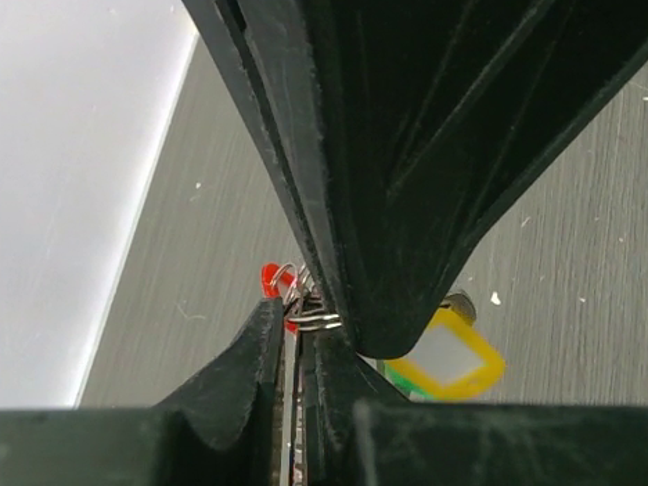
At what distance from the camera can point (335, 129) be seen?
77 millimetres

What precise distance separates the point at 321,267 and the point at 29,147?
0.720 meters

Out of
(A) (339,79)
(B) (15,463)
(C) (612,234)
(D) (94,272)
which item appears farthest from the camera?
(D) (94,272)

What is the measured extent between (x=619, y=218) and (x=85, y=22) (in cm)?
68.5

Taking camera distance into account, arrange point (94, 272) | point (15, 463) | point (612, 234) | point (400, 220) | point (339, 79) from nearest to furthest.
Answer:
point (15, 463) → point (339, 79) → point (400, 220) → point (612, 234) → point (94, 272)

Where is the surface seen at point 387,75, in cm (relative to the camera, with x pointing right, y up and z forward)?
(0.8, 2.2, 7.8)

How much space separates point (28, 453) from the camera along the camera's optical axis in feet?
0.105

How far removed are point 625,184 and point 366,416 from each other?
0.458 m

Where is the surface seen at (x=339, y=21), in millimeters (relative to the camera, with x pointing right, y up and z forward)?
(2, 26, 69)

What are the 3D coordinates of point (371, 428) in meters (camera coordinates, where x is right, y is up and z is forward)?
(0.003, -0.010, 0.034)

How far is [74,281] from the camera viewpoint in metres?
0.764

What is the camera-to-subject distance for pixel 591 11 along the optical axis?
90 millimetres

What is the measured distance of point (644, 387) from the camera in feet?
1.261

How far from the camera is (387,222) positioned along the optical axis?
0.094m

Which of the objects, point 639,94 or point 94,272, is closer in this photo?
point 639,94

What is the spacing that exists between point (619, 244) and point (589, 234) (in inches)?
0.86

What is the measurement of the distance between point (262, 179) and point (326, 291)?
0.578m

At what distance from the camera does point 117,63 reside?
0.810 meters

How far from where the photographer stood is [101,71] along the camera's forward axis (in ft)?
2.603

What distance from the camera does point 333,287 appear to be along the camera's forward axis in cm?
10.4

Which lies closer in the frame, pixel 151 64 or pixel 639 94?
pixel 639 94

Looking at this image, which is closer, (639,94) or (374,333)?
(374,333)
